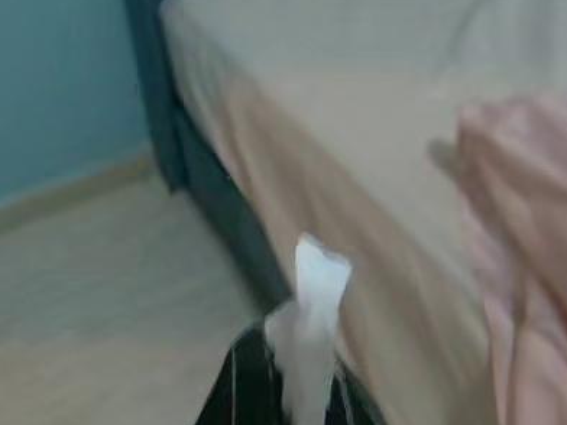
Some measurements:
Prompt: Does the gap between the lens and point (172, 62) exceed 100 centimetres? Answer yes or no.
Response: no

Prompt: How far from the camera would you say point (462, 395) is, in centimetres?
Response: 48.6

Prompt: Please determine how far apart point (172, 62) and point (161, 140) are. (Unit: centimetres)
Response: 17.3

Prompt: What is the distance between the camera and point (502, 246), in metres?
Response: 0.477

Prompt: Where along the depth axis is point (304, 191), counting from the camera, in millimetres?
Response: 606

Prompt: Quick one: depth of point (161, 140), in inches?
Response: 38.4

